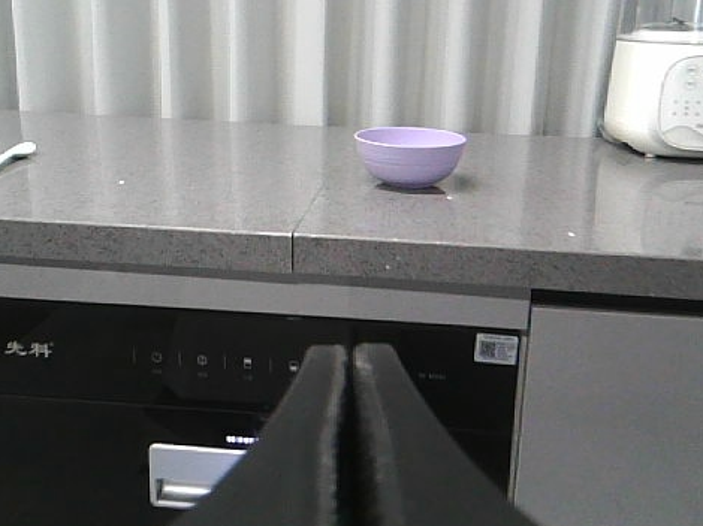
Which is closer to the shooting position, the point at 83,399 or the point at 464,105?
the point at 83,399

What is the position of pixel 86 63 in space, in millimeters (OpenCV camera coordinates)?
(-487, -367, 1345)

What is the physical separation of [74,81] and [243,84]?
0.338m

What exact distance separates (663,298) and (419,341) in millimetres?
229

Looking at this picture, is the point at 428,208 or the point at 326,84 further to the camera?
the point at 326,84

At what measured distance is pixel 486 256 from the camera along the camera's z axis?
680 mm

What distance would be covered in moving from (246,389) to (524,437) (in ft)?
0.925

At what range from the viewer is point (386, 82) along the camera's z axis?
125.8 centimetres

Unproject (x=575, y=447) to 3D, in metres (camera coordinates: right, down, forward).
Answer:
(0.220, 0.181, 0.747)

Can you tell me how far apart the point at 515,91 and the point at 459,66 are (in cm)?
10.8

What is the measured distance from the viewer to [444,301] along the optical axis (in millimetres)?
710

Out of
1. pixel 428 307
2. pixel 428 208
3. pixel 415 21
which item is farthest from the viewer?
pixel 415 21

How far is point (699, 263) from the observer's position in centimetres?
66.0

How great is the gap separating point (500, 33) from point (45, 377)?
89.2 centimetres

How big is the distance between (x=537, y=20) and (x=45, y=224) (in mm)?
851

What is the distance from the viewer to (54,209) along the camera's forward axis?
2.469 feet

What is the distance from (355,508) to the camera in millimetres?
112

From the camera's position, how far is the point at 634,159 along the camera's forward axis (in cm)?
106.9

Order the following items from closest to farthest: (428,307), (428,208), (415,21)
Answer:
(428,307) < (428,208) < (415,21)

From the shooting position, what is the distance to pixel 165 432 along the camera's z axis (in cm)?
79.4

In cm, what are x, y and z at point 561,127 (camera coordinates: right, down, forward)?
(36.9, -23.9, 129.3)

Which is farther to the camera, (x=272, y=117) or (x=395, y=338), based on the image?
(x=272, y=117)

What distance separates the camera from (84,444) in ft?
2.679
